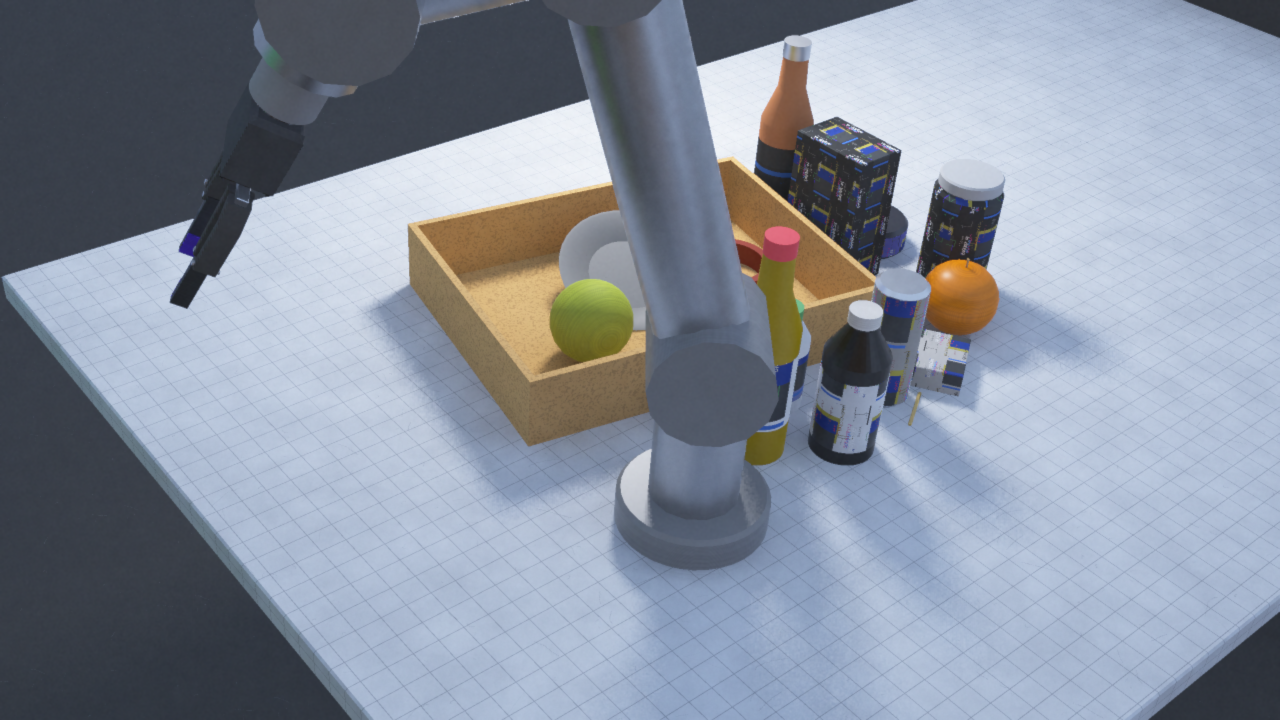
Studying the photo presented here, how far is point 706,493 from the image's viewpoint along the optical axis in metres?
1.208

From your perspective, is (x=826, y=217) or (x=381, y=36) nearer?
(x=381, y=36)

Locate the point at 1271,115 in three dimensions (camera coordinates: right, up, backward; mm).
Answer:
(891, 345, -2040)

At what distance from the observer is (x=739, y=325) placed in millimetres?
1123

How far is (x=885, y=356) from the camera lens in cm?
129.7

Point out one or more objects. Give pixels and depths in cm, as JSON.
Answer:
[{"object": "box", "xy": [940, 362], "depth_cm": 145.4}, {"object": "jar", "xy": [962, 214], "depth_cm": 152.1}]

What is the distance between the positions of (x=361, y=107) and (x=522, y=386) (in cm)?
241.6

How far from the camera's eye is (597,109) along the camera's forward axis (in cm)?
102.1

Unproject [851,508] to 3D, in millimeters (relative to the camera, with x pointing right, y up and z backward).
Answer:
(191, -134, -1303)

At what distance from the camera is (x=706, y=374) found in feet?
3.656

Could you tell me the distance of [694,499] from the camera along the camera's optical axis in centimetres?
121.2

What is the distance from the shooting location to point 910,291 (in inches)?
53.31

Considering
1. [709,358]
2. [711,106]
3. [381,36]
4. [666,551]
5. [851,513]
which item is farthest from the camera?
[711,106]

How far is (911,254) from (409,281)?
1.884 ft

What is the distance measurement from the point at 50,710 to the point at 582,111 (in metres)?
1.116

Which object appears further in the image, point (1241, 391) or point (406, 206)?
point (406, 206)

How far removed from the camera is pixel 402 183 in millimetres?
1724

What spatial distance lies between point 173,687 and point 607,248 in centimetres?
100.5
